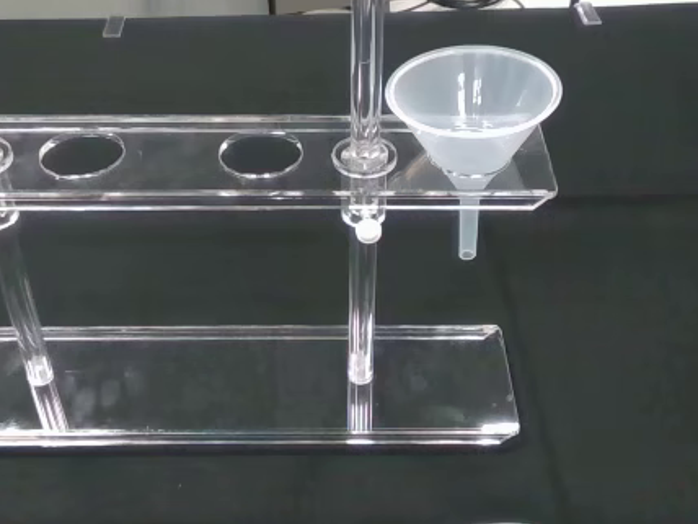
**Question:** I'd like to know which is nearer the camera: the funnel at 470,118 or pixel 612,356. Use a full sentence.
**Answer:** Between the funnel at 470,118 and pixel 612,356, the one more in the foreground is the funnel at 470,118.

**Question:** Which sits further from the lens, pixel 432,121 or pixel 222,54? Use a full sentence.
**Answer:** Depth comparison of pixel 222,54 and pixel 432,121: the farther is pixel 222,54.

**Question:** Say which is more distant from the camera: pixel 413,183 or pixel 137,374. Use a full sentence.
**Answer:** Of the two, pixel 413,183 and pixel 137,374, the farther is pixel 137,374.

**Question:** Give me the depth of pixel 462,18. Give it in mm. Use a full sentence.
**Answer:** In this image, the depth of pixel 462,18 is roughly 1035 mm.

